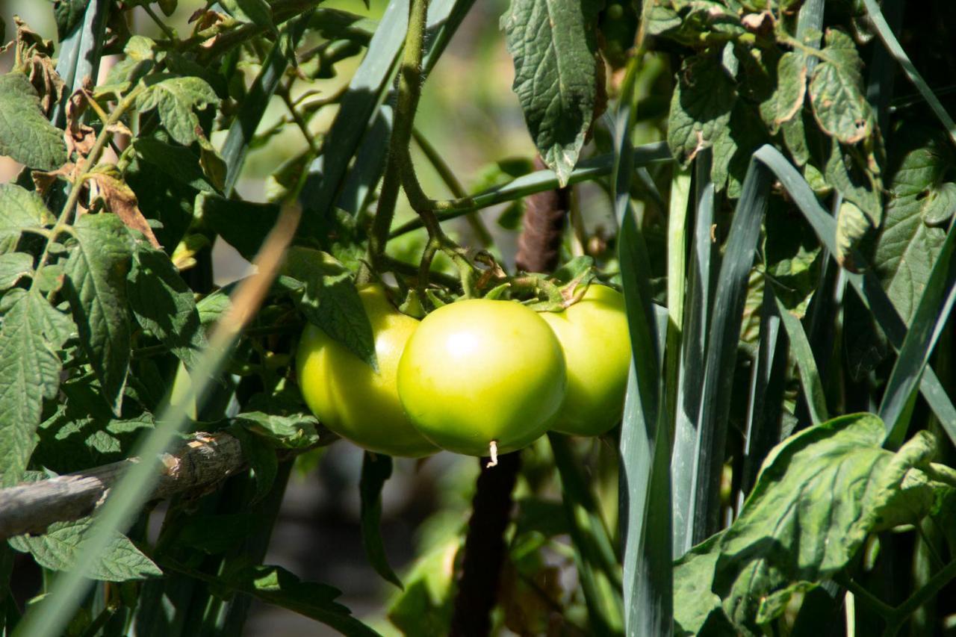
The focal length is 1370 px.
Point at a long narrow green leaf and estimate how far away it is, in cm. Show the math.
Location: (693, 360)
Edge pixels: (676, 558), (707, 150)
Span in pixels = √((707 − 676)² + (558 − 150)²) = 409 px
True span ≈ 17.1 cm
Depth = focal length × true span / span in pixels = 1370 × 17.1 / 409 = 57.3 cm
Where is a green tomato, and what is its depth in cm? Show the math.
Location: (359, 382)
Edge pixels: (359, 290), (379, 452)
Span in pixels = √((379 − 359)² + (452 − 290)²) = 163 px
True span ≈ 6.8 cm
Depth = focal length × true span / span in pixels = 1370 × 6.8 / 163 = 57.2 cm
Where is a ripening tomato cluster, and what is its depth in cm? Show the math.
Location: (471, 376)
Edge pixels: (302, 390), (629, 361)
Span in pixels = √((629 − 302)² + (390 − 361)²) = 328 px
True span ≈ 13.3 cm
Depth = focal length × true span / span in pixels = 1370 × 13.3 / 328 = 55.6 cm
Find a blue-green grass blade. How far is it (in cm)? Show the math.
Location: (641, 419)
Edge pixels: (633, 67), (652, 633)
Span in pixels = √((652 − 633)² + (633 − 67)²) = 566 px
True span ≈ 21.9 cm
Depth = focal length × true span / span in pixels = 1370 × 21.9 / 566 = 53.0 cm
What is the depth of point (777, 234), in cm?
59.1
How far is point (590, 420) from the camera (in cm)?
58.6
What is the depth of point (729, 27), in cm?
53.2
